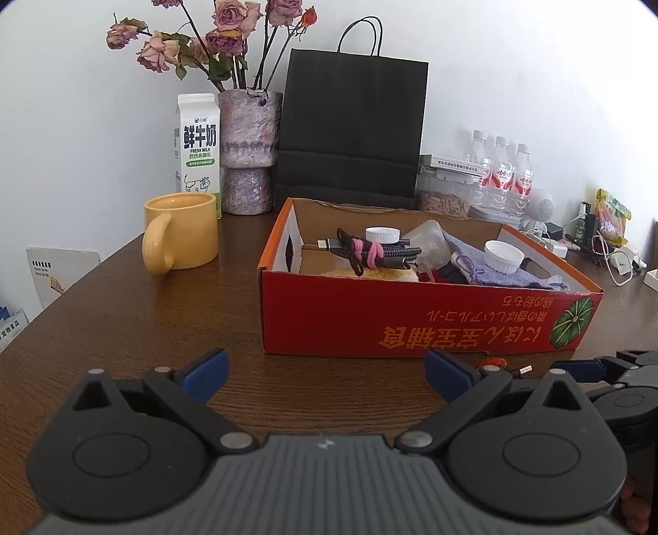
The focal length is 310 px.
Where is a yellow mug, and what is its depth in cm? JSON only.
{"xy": [181, 222], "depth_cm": 31.4}
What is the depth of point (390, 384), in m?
0.207
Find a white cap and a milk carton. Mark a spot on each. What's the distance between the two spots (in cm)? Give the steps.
White cap: pixel (378, 235), depth ≈ 25.5 cm
Milk carton: pixel (197, 112), depth ≈ 43.1 cm
Gap across the image ≈ 35.3 cm
Depth gap = 43.1 - 25.5 = 17.6 cm
Straight-line distance = √(gap across the image² + depth gap²) = √(35.3² + 17.6²) = 39.4 cm
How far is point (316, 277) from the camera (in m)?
0.194
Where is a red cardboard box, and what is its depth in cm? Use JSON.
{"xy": [311, 315], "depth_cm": 20.8}
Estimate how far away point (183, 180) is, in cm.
46.4
